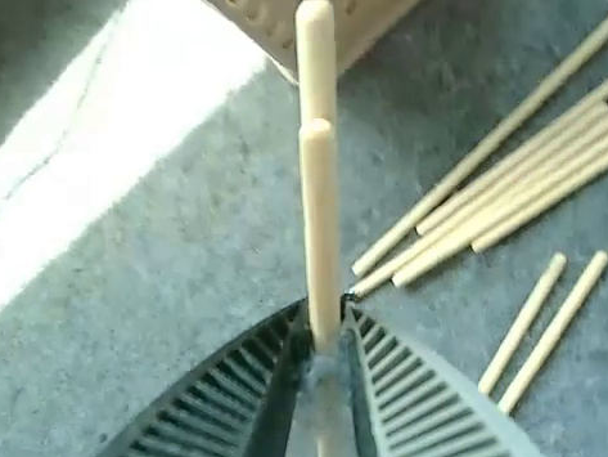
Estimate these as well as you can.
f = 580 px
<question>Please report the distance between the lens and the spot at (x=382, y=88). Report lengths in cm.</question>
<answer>Depth: 28.4 cm.</answer>
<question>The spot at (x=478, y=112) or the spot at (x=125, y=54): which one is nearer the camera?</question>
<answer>I'd say the spot at (x=478, y=112).</answer>
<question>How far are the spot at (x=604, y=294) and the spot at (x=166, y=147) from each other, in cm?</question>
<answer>Roughly 23.2 cm in a straight line.</answer>
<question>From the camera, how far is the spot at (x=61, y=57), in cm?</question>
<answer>It's about 35.4 cm away.</answer>
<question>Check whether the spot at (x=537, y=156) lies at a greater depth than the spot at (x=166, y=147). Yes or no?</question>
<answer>No</answer>
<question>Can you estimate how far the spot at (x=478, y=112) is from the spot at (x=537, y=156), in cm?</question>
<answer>Looks like 3.4 cm.</answer>
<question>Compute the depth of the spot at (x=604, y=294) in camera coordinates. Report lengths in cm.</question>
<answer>It's 24.4 cm away.</answer>
